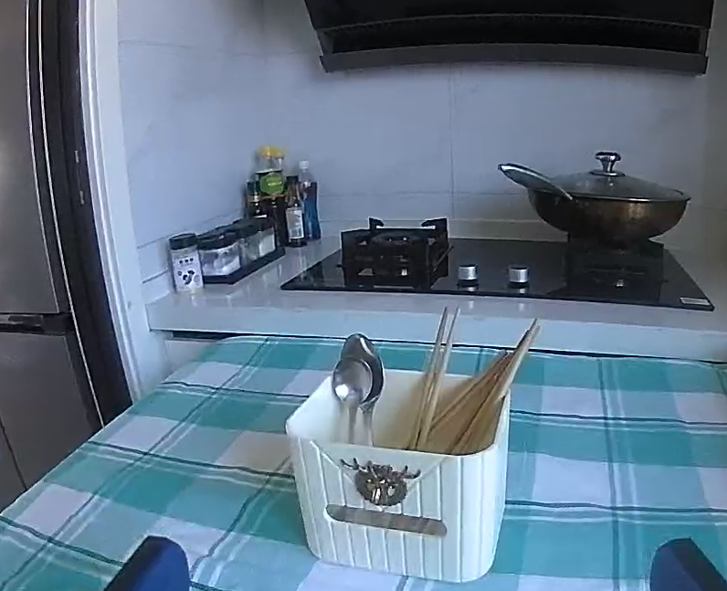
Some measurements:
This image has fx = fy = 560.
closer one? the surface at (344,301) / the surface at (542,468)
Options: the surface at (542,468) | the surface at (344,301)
the surface at (542,468)
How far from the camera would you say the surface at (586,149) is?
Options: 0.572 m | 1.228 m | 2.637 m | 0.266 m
1.228 m
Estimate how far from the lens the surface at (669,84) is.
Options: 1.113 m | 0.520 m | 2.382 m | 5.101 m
1.113 m
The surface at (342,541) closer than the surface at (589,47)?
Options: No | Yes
Yes
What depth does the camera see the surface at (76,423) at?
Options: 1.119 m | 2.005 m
1.119 m
